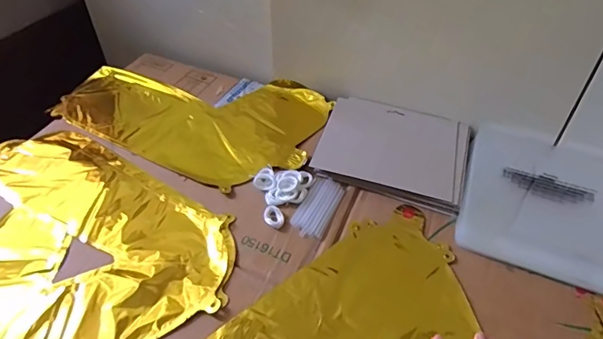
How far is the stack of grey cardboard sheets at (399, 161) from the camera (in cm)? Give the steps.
Edges: (322, 132), (466, 172)
True span ≈ 21.5 cm
Span in pixels = sqrt((466 - 322)^2 + (172 - 132)^2) = 149 px
Focal length ≈ 440 px
Distance = focal length * true span / span in pixels = 440 * 21.5 / 149 = 63.5 cm
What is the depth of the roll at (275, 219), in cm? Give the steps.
Edges: (273, 205), (274, 228)
True span ≈ 2.9 cm
Span in pixels = sqrt((274 - 273)^2 + (228 - 205)^2) = 23 px
Distance = focal length * true span / span in pixels = 440 * 2.9 / 23 = 55.5 cm
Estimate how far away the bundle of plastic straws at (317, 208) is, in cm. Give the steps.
Edges: (332, 179), (301, 235)
True span ≈ 8.3 cm
Span in pixels = sqrt((332 - 301)^2 + (235 - 179)^2) = 64 px
Distance = focal length * true span / span in pixels = 440 * 8.3 / 64 = 57.1 cm
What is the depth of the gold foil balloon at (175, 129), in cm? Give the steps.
Edges: (52, 107), (311, 136)
True span ≈ 42.1 cm
Span in pixels = sqrt((311 - 52)^2 + (136 - 107)^2) = 261 px
Distance = focal length * true span / span in pixels = 440 * 42.1 / 261 = 71.0 cm
